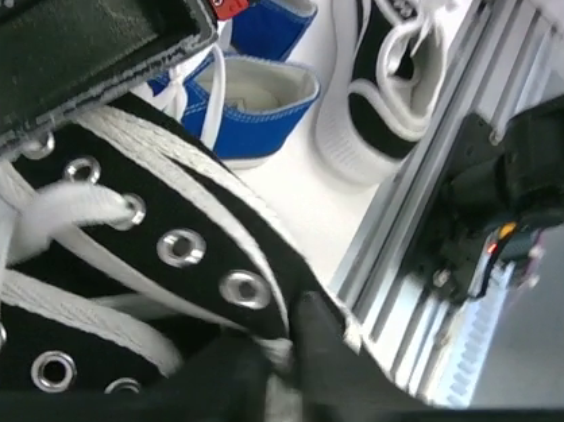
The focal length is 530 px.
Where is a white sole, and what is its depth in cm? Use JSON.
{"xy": [342, 148], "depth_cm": 41.6}
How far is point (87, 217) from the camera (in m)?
0.112
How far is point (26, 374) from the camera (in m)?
0.110
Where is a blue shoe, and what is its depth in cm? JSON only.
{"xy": [269, 28], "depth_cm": 37.1}
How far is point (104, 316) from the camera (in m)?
0.114
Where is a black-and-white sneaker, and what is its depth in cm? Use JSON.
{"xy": [393, 49], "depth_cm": 40.0}
